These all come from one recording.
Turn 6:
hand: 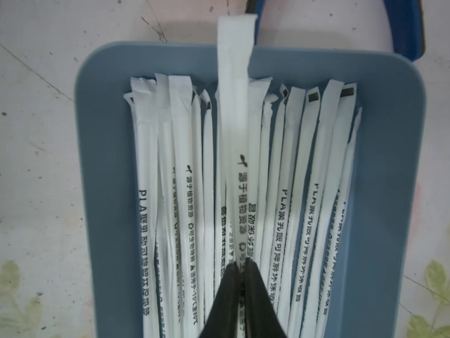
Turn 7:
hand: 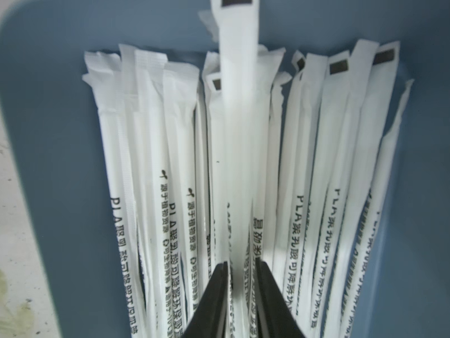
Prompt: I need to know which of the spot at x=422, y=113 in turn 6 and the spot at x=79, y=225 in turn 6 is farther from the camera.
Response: the spot at x=79, y=225 in turn 6

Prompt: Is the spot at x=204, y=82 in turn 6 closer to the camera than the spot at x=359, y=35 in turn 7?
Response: no

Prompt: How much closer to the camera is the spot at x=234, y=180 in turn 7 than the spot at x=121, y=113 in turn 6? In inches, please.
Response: 2 inches

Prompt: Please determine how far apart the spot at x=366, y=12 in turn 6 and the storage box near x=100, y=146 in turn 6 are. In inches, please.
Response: 8 inches

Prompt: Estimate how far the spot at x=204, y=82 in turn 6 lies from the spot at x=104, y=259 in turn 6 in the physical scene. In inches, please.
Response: 5 inches

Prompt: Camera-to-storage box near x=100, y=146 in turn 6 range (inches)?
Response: 5 inches

